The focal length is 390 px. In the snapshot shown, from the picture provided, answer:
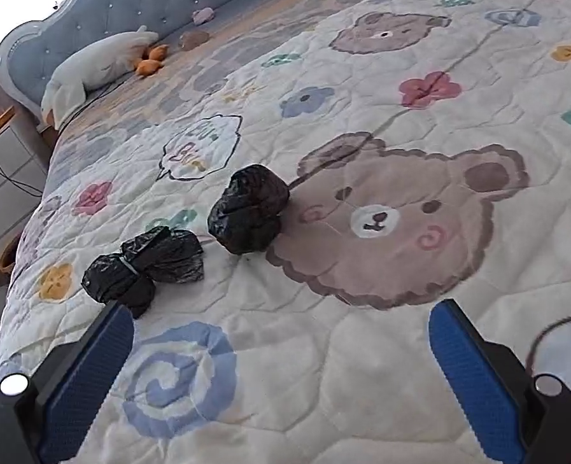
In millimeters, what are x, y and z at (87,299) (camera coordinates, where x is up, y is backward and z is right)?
(-79, -394, -220)

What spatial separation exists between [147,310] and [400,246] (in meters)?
0.238

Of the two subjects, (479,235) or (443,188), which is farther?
(443,188)

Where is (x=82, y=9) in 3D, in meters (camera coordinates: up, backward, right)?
(1.117, -1.577, -1.056)

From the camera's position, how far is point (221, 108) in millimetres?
652

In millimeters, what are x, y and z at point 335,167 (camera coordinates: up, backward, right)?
(65, -393, 51)

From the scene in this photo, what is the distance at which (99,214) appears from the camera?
1.770 feet

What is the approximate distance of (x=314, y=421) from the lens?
217mm

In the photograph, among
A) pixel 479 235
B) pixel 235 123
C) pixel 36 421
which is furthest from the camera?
pixel 235 123

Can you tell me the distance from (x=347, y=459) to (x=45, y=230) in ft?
1.930

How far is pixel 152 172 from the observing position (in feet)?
1.867

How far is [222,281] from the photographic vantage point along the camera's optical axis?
13.44 inches

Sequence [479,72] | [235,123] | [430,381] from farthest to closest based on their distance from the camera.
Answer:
[235,123], [479,72], [430,381]

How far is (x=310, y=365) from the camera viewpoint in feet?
0.807

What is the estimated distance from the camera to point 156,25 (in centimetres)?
177.2

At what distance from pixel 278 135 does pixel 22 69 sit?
1.865m

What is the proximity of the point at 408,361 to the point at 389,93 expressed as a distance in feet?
1.169

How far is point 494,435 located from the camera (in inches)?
2.74

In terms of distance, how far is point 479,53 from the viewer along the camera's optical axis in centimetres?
45.1

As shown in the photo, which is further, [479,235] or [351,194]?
[351,194]

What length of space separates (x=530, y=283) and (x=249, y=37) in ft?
3.708

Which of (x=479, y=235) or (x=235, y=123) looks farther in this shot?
(x=235, y=123)

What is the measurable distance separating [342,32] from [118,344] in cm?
76.3
